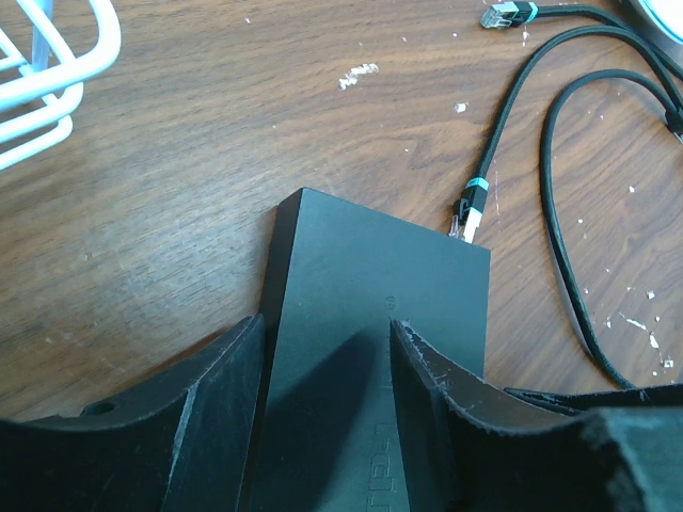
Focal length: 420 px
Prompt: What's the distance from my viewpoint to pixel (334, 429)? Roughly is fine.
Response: About 14 centimeters.

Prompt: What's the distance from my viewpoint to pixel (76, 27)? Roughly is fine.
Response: About 15 centimeters.

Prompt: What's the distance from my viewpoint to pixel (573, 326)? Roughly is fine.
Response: About 26 centimeters.

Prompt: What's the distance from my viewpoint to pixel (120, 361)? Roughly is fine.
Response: About 14 centimeters.

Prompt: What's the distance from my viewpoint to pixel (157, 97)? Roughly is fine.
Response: About 16 centimeters.

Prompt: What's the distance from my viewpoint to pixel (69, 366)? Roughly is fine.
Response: About 13 centimeters.

